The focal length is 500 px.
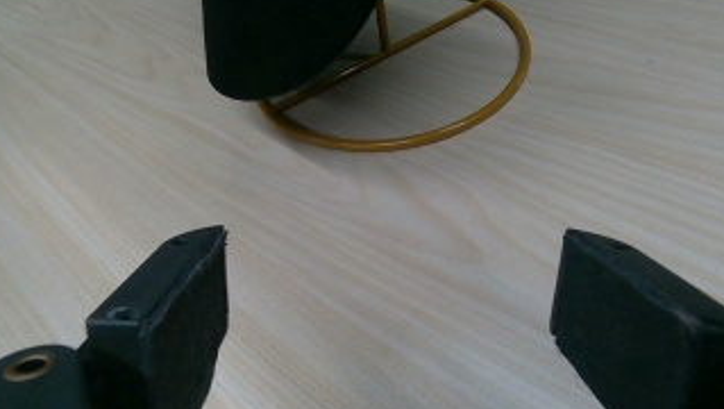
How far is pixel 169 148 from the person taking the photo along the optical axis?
0.881ft

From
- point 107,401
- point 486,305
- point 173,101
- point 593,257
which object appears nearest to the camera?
point 107,401

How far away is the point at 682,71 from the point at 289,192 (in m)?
0.204

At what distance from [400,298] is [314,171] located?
82mm

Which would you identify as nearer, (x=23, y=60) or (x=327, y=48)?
(x=327, y=48)

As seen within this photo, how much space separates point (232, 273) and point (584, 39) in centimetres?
22.6

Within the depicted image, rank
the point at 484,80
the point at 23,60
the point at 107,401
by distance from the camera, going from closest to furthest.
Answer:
the point at 107,401, the point at 484,80, the point at 23,60

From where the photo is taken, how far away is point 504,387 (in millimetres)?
164

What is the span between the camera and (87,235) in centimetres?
23.5

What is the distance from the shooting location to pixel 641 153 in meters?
0.223

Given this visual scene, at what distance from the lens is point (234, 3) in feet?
0.620

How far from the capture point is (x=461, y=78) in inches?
10.68

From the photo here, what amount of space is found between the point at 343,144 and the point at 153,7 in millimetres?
238

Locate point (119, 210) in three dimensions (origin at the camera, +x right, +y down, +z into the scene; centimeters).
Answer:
(-12.2, 0.3, 24.3)

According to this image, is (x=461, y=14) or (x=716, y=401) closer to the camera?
(x=716, y=401)

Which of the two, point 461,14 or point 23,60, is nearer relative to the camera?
point 461,14

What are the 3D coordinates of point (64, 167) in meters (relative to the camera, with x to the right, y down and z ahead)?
(-0.167, -0.021, 0.271)

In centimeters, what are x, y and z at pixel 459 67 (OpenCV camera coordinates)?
(5.4, -7.6, 27.8)

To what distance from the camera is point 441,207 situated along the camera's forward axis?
217mm

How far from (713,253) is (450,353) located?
0.106 metres

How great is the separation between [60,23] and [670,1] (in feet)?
1.416

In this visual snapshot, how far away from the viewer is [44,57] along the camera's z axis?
1.171 feet

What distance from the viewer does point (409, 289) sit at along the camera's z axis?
193mm
